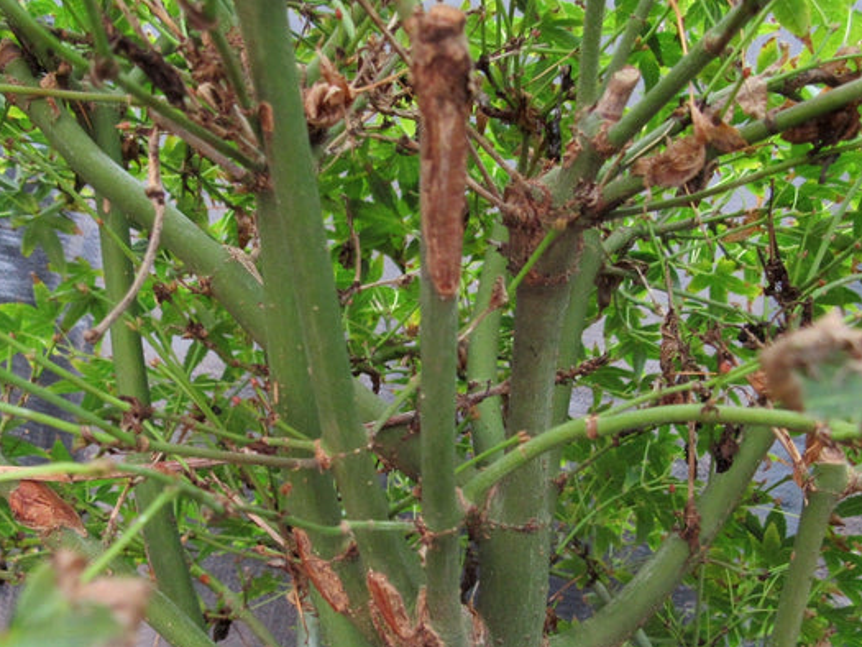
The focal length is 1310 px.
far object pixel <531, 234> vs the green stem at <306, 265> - pixel <531, 234>
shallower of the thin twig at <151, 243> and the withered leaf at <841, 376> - the withered leaf
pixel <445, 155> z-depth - 245 millimetres
